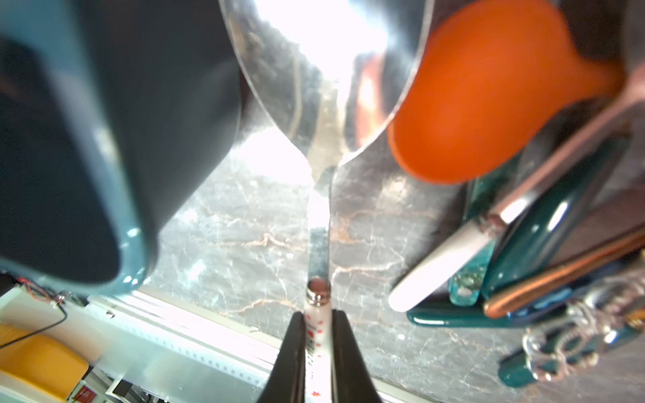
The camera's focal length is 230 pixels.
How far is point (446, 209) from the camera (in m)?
0.100
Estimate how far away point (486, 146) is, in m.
0.062
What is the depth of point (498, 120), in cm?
5.9
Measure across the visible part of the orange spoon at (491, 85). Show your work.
Actual size ≈ 3.8 cm
Opposite edges: (450, 17), (527, 142)
Size in pixels = √((527 − 450)² + (142 − 17)²) = 147 px
